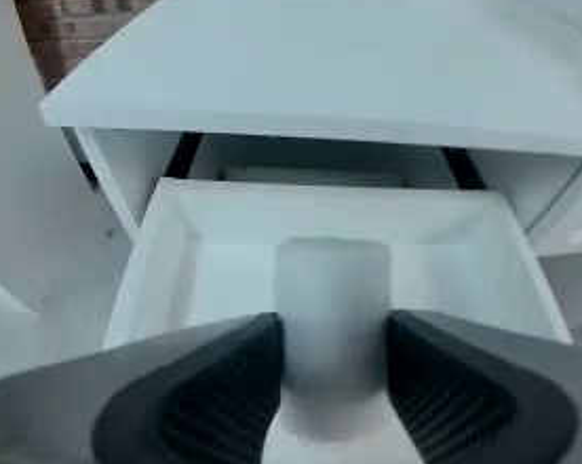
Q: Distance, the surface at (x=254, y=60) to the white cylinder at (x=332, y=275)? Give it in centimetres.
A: 15.2 cm
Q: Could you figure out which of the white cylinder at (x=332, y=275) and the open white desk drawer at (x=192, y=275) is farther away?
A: the open white desk drawer
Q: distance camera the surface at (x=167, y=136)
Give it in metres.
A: 0.329 m
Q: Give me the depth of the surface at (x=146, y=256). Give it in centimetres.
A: 25.0 cm
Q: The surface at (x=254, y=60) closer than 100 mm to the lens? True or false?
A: false
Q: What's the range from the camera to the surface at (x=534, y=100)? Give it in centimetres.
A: 18.3 cm
